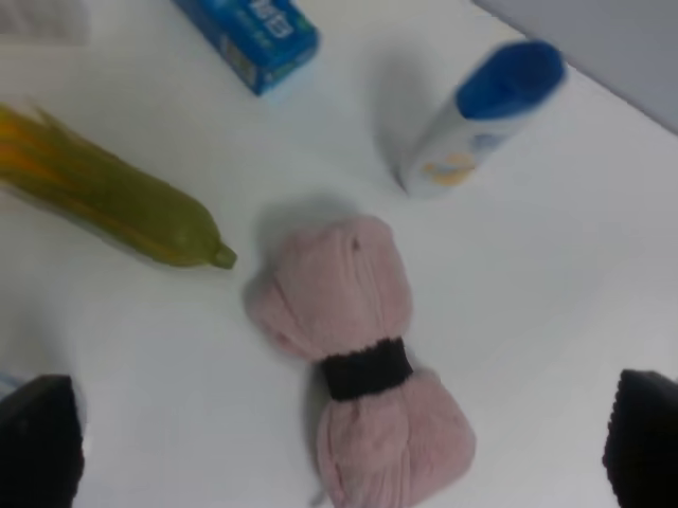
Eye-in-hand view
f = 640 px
camera to the spot at (670, 287) distance pls
[m] Format: JSON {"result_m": 0.552}
What's the depth of the spot at (497, 28) in this frame? [m] Format: JSON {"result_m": 0.565}
What's the distance from my viewpoint to the spot at (342, 137)? [m] Format: JSON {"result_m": 0.505}
Quick one: depth of the spot at (34, 216)? [m] Format: JSON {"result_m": 0.436}
How big is the depth gap between the spot at (465, 305) and the spot at (126, 203)? [m] Format: JSON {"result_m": 0.089}
Checking: how far is the spot at (670, 287) from the spot at (342, 137)? [m] Format: JSON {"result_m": 0.309}
